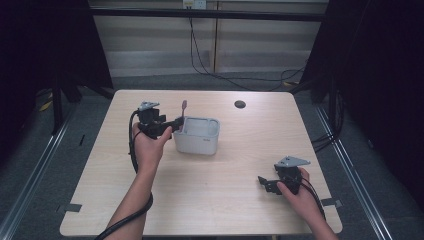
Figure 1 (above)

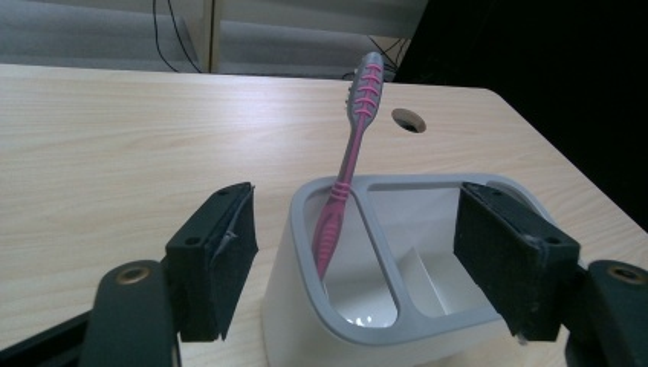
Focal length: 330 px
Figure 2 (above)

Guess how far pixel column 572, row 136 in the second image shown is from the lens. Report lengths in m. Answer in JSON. {"answer_m": 0.990}
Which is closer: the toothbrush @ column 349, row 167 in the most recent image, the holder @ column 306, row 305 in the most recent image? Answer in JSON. {"answer": "holder"}
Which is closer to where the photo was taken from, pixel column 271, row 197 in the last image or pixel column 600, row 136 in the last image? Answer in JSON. {"answer": "pixel column 271, row 197 in the last image"}
